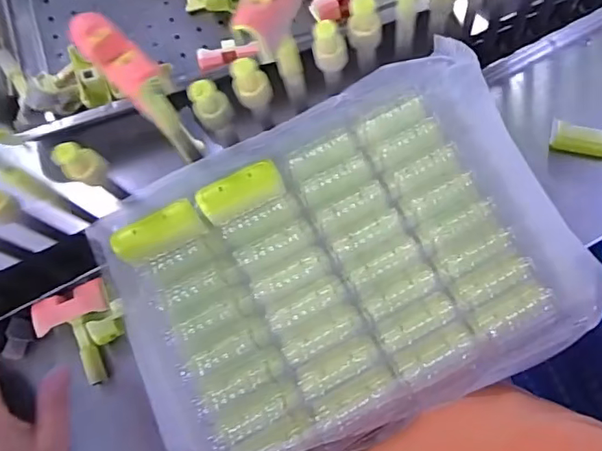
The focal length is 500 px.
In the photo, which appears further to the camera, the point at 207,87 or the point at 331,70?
the point at 331,70

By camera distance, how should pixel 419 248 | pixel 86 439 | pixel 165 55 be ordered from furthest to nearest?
1. pixel 165 55
2. pixel 86 439
3. pixel 419 248

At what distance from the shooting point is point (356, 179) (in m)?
0.474

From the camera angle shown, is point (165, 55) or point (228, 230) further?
point (165, 55)

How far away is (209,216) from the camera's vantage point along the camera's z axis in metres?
0.473

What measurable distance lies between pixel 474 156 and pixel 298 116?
0.594 ft

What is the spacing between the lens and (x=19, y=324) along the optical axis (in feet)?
1.864

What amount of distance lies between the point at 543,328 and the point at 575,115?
326mm

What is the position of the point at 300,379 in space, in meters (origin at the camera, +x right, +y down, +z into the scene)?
(0.000, 0.140, 0.454)

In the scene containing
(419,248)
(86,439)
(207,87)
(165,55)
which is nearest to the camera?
(207,87)

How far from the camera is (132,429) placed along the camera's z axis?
0.575m

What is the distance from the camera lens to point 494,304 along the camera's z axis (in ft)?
1.448

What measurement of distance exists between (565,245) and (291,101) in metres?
0.288

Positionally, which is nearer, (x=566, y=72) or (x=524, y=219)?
(x=524, y=219)

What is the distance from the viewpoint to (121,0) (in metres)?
0.720

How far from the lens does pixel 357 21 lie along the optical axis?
438 mm

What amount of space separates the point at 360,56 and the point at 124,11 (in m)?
0.381

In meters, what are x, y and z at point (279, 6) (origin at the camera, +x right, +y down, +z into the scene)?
(-0.013, -0.155, 0.373)

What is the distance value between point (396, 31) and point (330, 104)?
0.306 ft

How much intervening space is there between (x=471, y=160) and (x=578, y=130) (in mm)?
151

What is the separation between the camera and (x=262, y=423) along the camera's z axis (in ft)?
1.323

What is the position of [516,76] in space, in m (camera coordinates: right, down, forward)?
(0.278, -0.191, 0.624)

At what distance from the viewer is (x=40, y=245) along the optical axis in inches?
21.52
